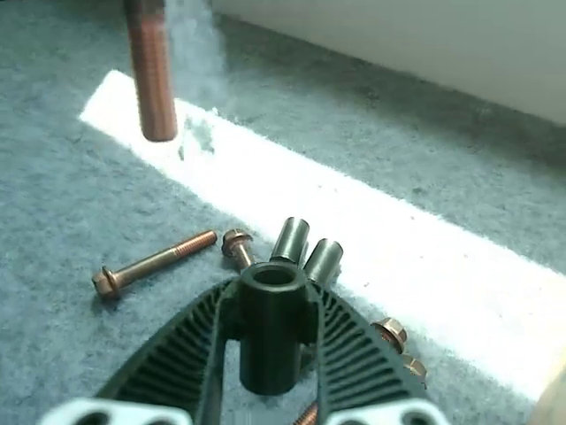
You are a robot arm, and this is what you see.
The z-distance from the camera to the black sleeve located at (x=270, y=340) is 11.4 centimetres.
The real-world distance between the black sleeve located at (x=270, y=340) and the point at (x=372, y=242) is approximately 16.4 centimetres.
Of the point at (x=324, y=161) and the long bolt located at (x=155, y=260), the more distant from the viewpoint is the point at (x=324, y=161).
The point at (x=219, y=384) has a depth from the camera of 9.1 centimetres.
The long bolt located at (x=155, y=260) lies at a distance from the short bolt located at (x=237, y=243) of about 4.9 centimetres.
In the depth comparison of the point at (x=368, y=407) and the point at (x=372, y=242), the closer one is the point at (x=368, y=407).
